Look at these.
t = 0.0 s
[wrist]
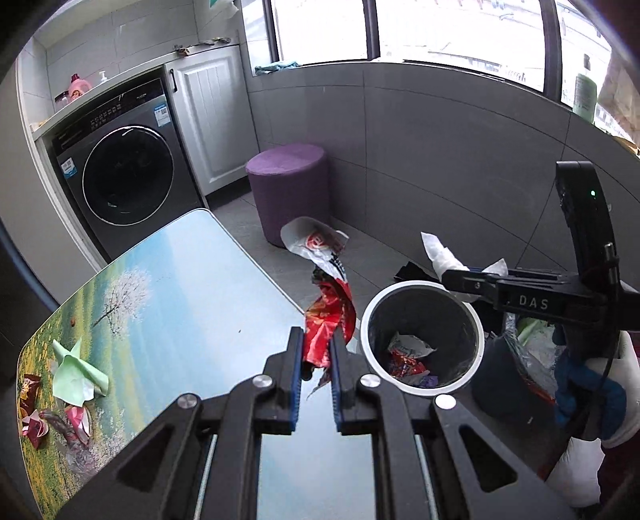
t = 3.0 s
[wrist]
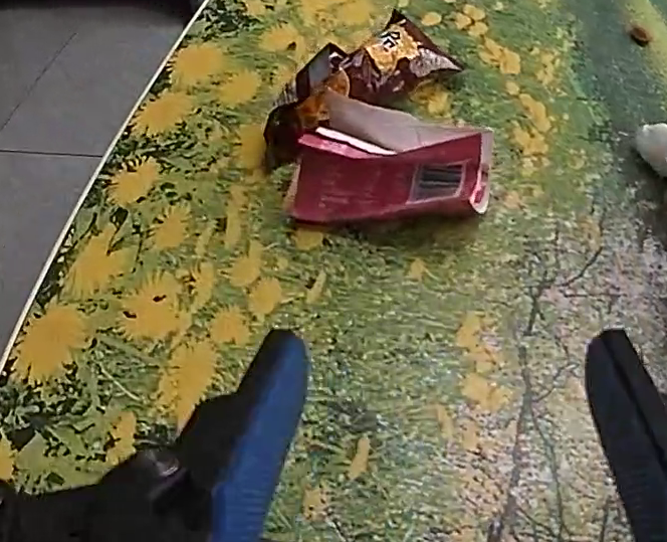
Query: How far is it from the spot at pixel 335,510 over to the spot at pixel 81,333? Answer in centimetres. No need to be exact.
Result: 11 centimeters
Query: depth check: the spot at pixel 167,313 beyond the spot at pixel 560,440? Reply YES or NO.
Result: YES
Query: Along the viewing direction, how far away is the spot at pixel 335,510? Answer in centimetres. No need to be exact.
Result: 17 centimeters
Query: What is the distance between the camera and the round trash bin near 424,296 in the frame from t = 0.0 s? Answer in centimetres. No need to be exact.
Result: 50 centimeters
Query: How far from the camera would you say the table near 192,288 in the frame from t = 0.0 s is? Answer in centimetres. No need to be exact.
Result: 27 centimeters
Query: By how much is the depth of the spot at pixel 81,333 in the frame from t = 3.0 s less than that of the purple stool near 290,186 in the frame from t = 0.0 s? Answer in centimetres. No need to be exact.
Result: 58 centimeters
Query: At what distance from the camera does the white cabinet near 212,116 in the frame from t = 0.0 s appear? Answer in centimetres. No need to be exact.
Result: 99 centimeters
